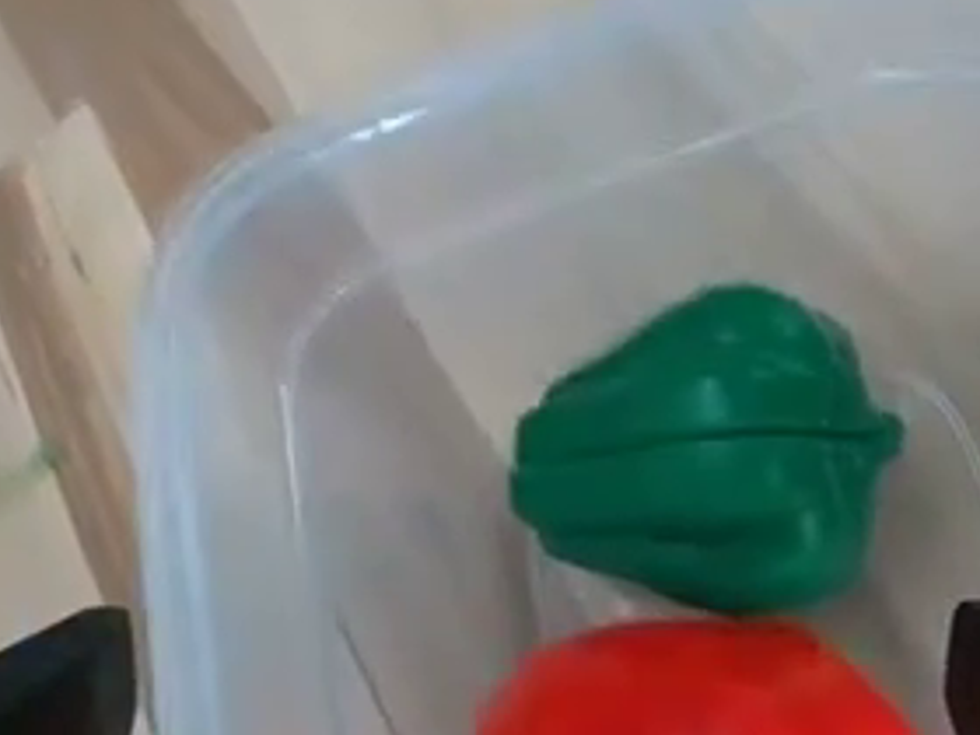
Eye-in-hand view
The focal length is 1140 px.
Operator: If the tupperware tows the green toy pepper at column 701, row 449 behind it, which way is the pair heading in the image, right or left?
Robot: Right
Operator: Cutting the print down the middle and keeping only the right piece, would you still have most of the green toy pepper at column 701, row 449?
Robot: Yes
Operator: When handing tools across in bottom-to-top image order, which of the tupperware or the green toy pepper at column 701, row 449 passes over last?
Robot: The tupperware
